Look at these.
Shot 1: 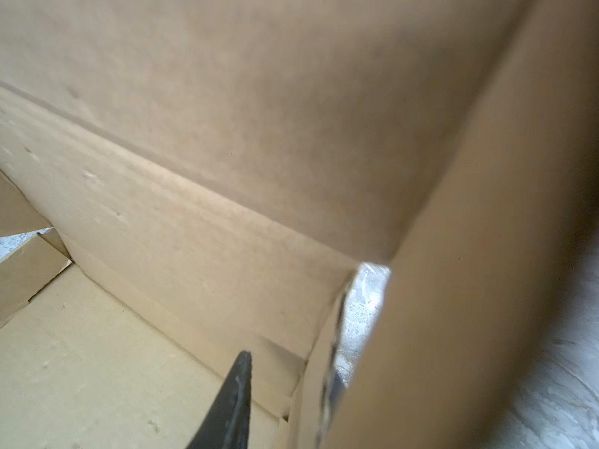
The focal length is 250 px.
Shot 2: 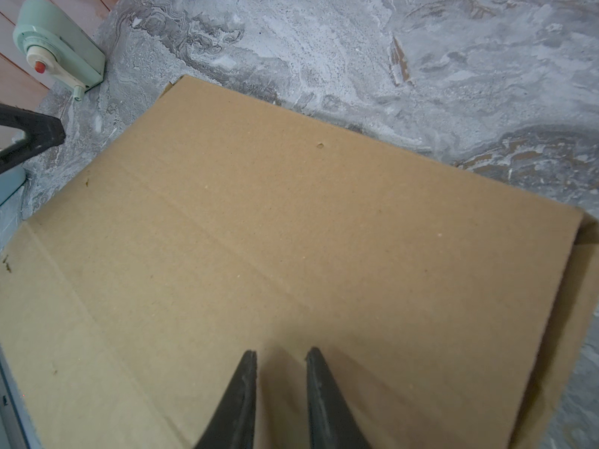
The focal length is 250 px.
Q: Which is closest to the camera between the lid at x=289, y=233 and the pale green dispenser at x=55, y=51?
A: The lid.
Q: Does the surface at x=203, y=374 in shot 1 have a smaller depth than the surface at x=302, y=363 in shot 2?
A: No.
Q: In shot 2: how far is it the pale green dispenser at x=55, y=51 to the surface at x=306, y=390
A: Approx. 45.0 cm.
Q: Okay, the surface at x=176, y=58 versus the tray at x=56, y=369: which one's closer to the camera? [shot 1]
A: The surface at x=176, y=58.
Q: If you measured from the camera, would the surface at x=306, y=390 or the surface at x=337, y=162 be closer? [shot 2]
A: The surface at x=306, y=390.
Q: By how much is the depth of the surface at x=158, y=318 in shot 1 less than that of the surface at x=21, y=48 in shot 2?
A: 7.9 cm.
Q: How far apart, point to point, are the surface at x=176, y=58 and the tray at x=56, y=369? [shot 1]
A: Approx. 28.9 cm.
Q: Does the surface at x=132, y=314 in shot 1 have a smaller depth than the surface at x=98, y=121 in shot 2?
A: Yes.
